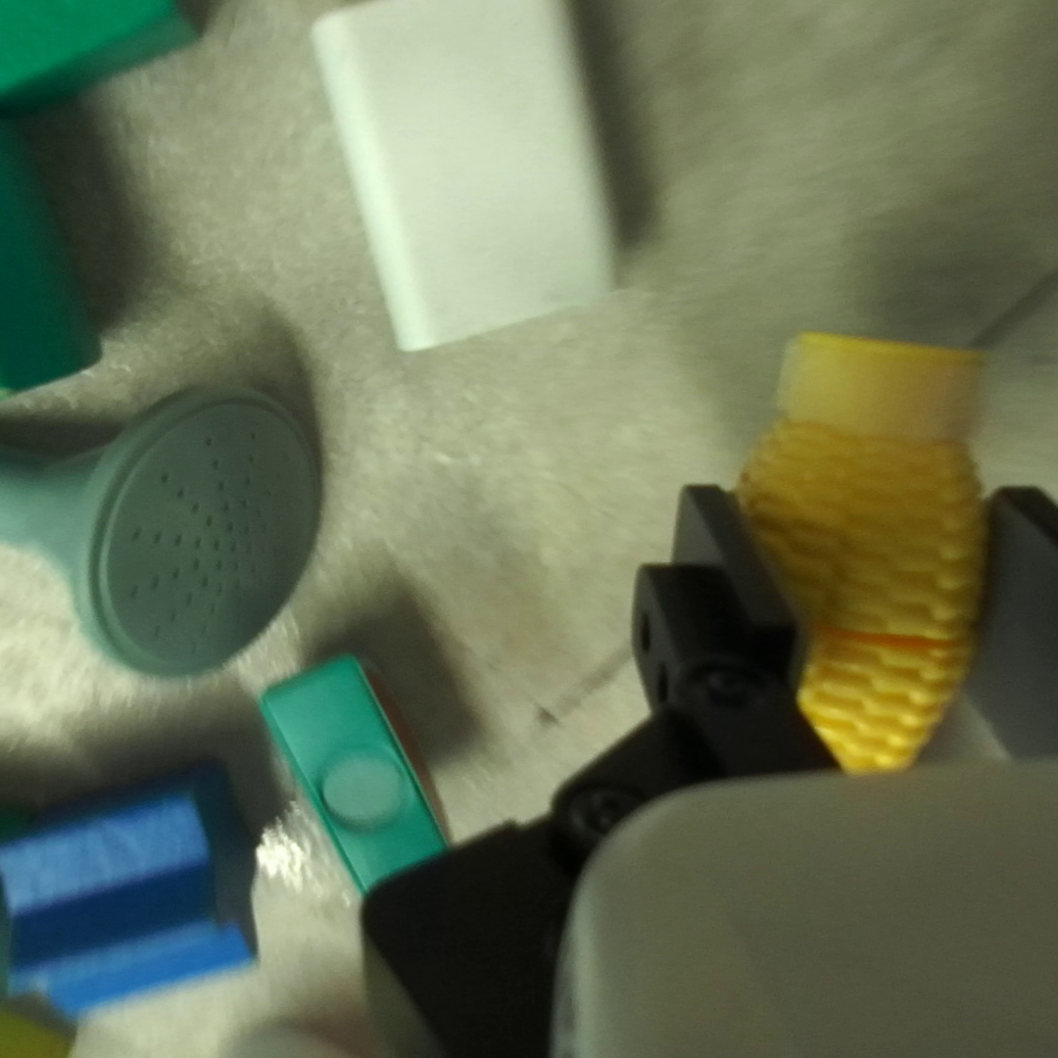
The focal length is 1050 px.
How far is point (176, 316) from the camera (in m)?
0.20
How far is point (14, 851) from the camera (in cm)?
19.8
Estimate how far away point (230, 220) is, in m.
0.19
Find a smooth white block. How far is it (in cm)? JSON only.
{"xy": [449, 72], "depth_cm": 16.1}
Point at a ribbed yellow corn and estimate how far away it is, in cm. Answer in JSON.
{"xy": [860, 486], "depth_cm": 14.5}
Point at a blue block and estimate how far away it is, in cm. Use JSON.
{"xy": [128, 872], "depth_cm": 20.0}
